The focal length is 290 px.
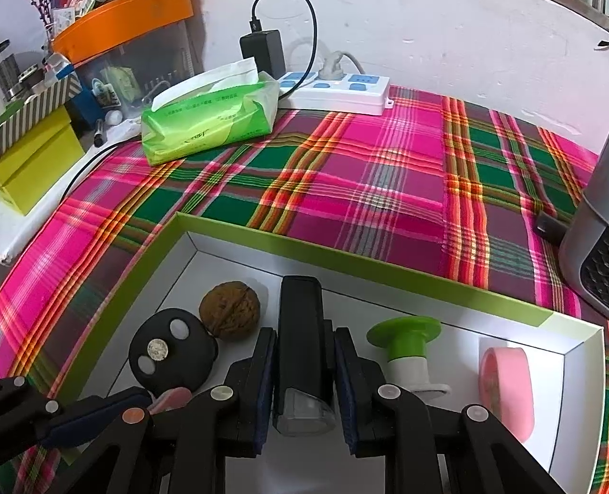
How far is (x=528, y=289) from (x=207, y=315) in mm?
183

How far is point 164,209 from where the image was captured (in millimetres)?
217

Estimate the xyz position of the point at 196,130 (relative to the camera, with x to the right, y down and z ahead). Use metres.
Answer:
(-0.102, -0.111, 0.249)

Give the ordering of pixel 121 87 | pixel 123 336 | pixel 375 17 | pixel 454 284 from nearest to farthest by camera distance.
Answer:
1. pixel 454 284
2. pixel 123 336
3. pixel 375 17
4. pixel 121 87

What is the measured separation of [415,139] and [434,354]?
20.4cm

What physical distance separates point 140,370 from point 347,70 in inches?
16.45

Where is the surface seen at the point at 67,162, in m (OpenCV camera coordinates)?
(-0.355, -0.133, 0.321)

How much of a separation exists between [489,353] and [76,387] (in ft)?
0.650

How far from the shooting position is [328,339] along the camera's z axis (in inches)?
4.34

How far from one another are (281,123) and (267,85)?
0.158 feet

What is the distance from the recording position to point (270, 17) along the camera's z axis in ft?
1.196

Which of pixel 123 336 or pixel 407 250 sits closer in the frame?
pixel 123 336

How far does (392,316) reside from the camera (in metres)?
0.139

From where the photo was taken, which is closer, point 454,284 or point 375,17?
point 454,284

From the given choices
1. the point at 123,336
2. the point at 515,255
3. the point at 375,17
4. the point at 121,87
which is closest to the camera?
the point at 123,336

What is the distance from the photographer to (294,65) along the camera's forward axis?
1.374ft

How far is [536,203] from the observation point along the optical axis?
7.33 inches

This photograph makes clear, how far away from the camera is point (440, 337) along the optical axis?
5.09 inches

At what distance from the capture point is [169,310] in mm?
127

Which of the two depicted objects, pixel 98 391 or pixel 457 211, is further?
pixel 457 211

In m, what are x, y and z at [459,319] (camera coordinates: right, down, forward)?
(0.076, 0.035, 0.125)

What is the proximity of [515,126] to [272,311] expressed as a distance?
365 millimetres

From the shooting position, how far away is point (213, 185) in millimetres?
228
